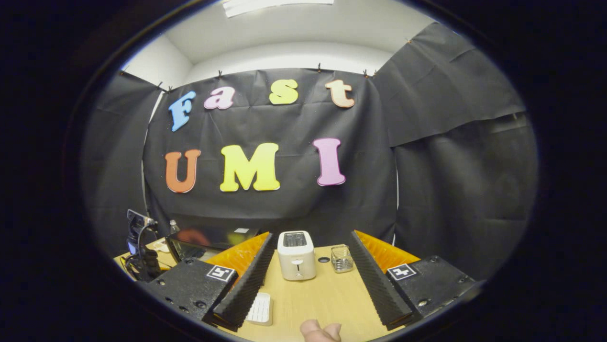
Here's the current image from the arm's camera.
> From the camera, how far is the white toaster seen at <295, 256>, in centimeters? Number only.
43.5
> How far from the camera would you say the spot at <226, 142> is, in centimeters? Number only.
85.4
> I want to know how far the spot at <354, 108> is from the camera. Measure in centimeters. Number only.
91.4
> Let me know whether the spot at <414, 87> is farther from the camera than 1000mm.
no
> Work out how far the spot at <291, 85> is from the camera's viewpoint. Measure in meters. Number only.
0.944
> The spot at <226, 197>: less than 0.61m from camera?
no
